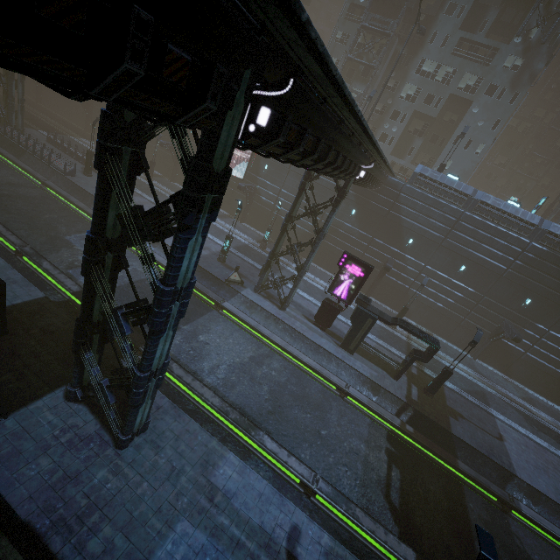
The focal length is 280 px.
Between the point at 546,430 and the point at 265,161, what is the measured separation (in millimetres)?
36265

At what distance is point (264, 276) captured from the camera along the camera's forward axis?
21.5 metres

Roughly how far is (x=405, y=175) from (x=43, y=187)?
1683 inches

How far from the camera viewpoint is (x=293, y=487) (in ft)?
38.3

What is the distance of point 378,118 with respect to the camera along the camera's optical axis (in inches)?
1554

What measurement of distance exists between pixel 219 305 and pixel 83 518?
1317 centimetres

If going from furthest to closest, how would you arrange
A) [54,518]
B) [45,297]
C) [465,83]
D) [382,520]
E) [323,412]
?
[465,83], [323,412], [45,297], [382,520], [54,518]

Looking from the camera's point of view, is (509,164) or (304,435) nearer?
(304,435)

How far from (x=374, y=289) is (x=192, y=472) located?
26015 millimetres

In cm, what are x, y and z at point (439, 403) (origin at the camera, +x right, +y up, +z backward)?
(1101, -853, -1930)

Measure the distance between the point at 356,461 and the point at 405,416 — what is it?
5.56m

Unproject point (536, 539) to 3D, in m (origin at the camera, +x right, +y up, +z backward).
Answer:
(13.23, -13.37, -14.43)

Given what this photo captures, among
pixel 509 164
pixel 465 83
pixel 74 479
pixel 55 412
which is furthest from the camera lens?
pixel 509 164

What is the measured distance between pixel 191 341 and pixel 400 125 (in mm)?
39881

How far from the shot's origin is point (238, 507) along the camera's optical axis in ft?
30.8

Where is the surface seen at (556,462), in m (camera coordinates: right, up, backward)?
(18.82, -12.40, -19.03)

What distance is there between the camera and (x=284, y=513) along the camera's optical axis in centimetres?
977

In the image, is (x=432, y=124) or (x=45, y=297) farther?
(x=432, y=124)

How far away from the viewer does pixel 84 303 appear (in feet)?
27.0

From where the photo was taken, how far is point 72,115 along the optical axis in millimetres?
44219

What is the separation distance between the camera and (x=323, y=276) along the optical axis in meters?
31.1

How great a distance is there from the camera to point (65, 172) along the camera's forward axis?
2603 cm

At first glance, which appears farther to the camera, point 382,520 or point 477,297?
point 477,297
